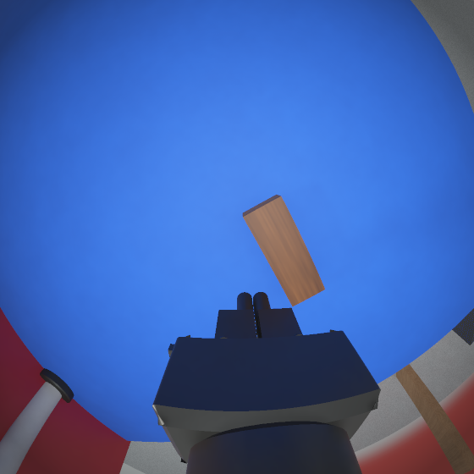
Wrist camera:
finger alignment to the block near x=284, y=249 - 0.027 metres to the right / 0.034 metres up
lateral correction for the spot at x=160, y=164 - 0.080 metres to the left
the spot at x=142, y=152 left/right from fingers - 0.098 metres to the left
the spot at x=288, y=163 L-R distance from jaws - 0.033 metres to the right
forward distance from the fingertips along the tool axis to the spot at x=160, y=164 - 0.043 metres
